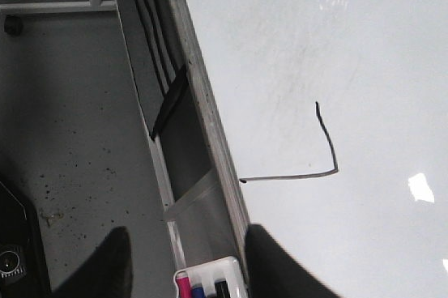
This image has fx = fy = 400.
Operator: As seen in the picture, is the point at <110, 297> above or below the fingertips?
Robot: below
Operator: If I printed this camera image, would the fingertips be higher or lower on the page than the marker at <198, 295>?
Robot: higher
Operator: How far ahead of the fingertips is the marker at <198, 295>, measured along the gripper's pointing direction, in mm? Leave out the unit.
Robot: 292
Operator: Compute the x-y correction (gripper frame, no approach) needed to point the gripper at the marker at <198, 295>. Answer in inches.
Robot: 0.5 right and 10.7 down
